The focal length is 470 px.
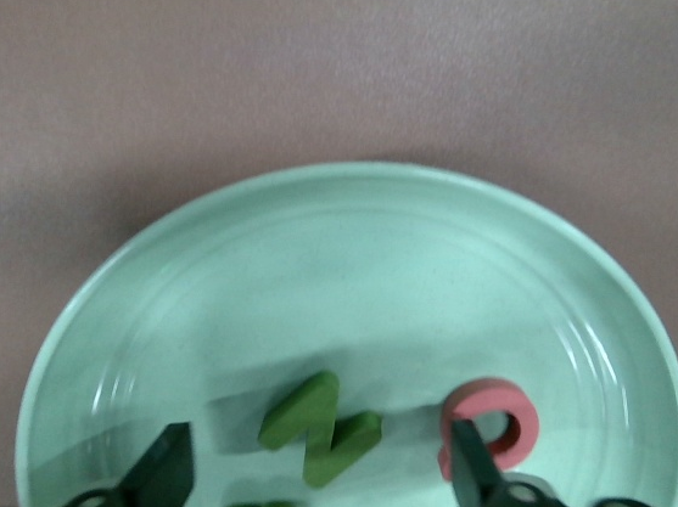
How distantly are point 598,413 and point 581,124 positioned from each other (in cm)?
9.3

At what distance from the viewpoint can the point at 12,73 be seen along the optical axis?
0.14m

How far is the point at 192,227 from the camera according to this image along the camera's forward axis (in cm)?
12.6

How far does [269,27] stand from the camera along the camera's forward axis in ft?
0.43

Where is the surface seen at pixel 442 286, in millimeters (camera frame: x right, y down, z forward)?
(32, 10, 145)

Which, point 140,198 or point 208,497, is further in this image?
point 208,497

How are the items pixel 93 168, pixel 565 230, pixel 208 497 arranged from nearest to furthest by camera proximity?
pixel 565 230 < pixel 93 168 < pixel 208 497

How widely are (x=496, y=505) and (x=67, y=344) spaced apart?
117 millimetres

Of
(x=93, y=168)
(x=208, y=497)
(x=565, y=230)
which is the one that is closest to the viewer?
(x=565, y=230)

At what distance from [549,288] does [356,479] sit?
9.3 cm

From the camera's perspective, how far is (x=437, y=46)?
0.13 meters

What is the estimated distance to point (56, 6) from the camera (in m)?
0.13

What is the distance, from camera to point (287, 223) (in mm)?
137

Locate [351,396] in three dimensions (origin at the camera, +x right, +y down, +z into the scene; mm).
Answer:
(4, 48, 156)

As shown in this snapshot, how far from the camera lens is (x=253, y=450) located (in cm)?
16.1

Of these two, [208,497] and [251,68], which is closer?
[251,68]

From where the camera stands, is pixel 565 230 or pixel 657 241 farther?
pixel 657 241

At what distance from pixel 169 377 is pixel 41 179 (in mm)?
72

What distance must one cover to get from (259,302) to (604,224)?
4.34 inches

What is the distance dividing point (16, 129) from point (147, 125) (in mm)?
38

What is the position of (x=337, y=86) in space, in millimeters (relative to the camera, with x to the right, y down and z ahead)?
(0, -48, 136)

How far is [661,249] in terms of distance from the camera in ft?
0.48

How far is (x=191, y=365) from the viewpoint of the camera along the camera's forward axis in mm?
153
